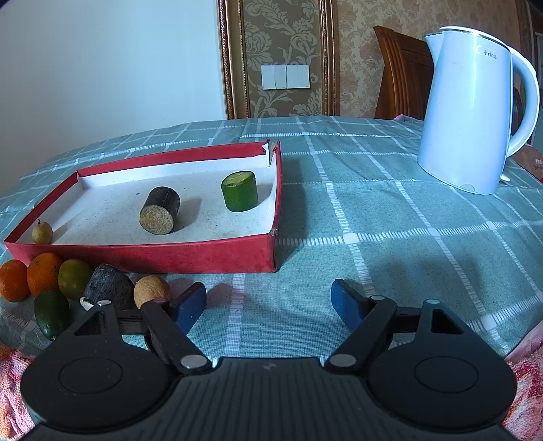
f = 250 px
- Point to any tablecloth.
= (390, 221)
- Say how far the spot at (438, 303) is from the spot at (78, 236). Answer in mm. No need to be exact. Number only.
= 316
